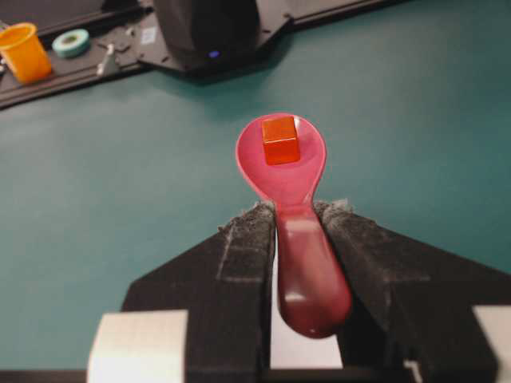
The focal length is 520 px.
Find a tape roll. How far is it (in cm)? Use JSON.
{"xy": [73, 41], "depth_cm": 72.9}
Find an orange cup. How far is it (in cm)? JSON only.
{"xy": [24, 52], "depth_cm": 64.9}
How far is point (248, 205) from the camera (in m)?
0.452
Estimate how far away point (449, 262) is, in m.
0.097
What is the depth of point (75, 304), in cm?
41.6
